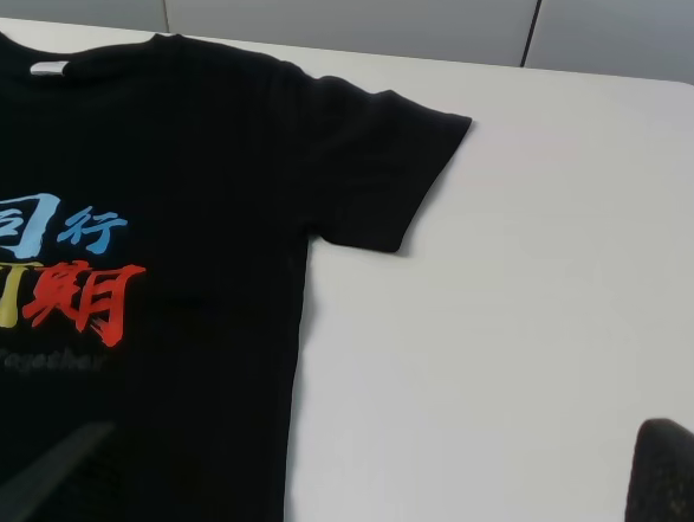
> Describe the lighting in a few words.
Bright and even, with soft shadows.
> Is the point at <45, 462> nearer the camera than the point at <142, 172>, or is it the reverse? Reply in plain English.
The point at <45, 462>, I think.
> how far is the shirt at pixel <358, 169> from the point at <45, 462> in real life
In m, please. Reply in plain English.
Estimated: 0.463 meters.
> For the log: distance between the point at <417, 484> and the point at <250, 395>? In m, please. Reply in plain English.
approx 0.107 meters
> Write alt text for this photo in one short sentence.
A black T-shirt with colourful Chinese characters laid flat on a white table.
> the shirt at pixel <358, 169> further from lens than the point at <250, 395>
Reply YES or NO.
YES.
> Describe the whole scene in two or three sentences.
A black short-sleeved T-shirt lies flat on a white surface, with its left part cut off by the edge of the photo. Its front has light blue, yellow and red Chinese characters, with faint dark lettering beneath them. Grey panels run along the top, and dark shapes that are probably parts of the gripper show at the bottom left and bottom right.
